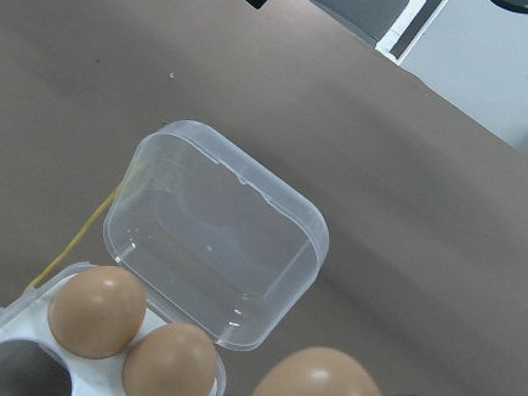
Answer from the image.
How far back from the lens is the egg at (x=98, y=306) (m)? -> 0.248 metres
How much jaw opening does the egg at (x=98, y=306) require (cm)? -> 3.9 centimetres
